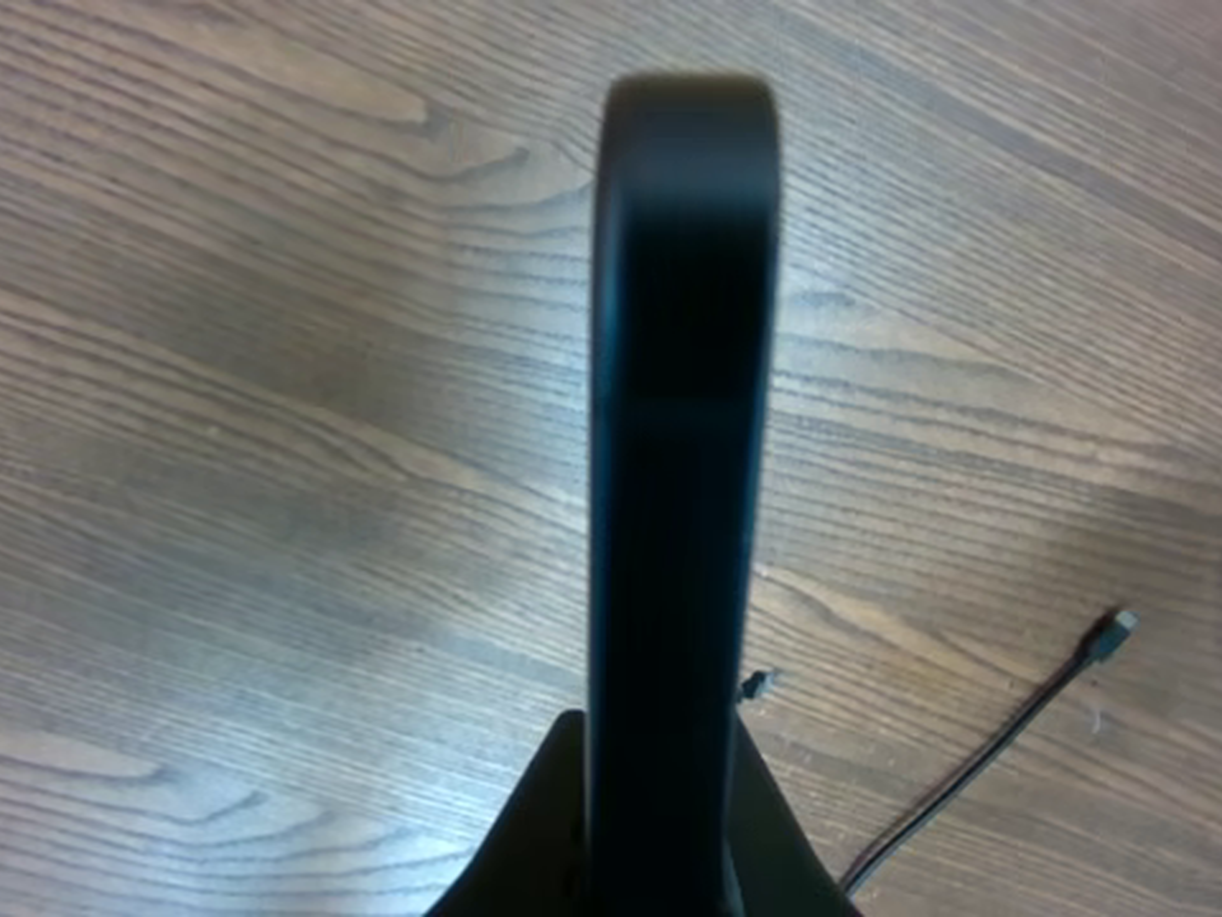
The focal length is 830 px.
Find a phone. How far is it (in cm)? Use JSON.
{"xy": [678, 436], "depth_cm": 5.1}
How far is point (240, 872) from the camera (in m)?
0.352
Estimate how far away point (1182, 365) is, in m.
0.378
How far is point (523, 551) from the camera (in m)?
0.345
